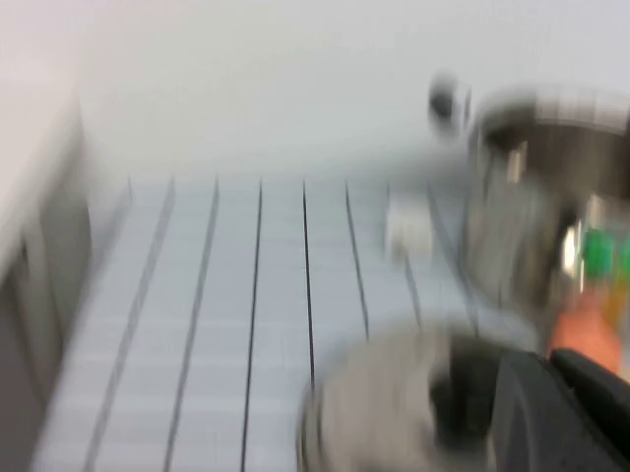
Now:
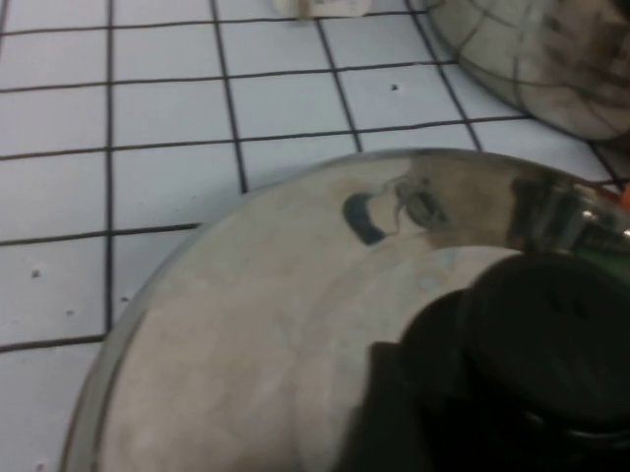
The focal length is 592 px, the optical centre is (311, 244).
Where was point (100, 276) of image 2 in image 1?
[309, 367]
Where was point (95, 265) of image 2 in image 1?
[307, 363]
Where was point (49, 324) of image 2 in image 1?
[292, 382]
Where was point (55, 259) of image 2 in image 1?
[291, 359]
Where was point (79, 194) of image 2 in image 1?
[297, 335]
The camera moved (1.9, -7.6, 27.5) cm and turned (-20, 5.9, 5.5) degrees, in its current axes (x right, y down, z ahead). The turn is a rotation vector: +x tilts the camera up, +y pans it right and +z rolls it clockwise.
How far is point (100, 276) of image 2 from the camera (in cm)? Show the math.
Same point in image 1: (309, 367)
Lens distortion: small
Corrected for the turn = (309, 367) rotated by (20, -5.9, -5.5) degrees = (249, 161)
Parallax in x = 249 − 100 = 149 px
Pixels from centre = 249 − 311 = -62 px
Depth = (focal length × move right − pixels from centre × move ahead) ÷ parallax = (592 × 1.9 − (-62) × 27.5) ÷ 149 = (1124.8 − (-1705)) ÷ 149 = 2829.8 ÷ 149 = 19.0 cm
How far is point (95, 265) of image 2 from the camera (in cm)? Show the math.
Same point in image 1: (307, 363)
Lens distortion: small
Corrected for the turn = (307, 363) rotated by (20, -5.9, -5.5) degrees = (247, 157)
Parallax in x = 247 − 95 = 152 px
Pixels from centre = 247 − 311 = -64 px
Depth = (focal length × move right − pixels from centre × move ahead) ÷ parallax = (592 × 1.9 − (-64) × 27.5) ÷ 152 = (1124.8 − (-1760)) ÷ 152 = 2884.8 ÷ 152 = 19.0 cm
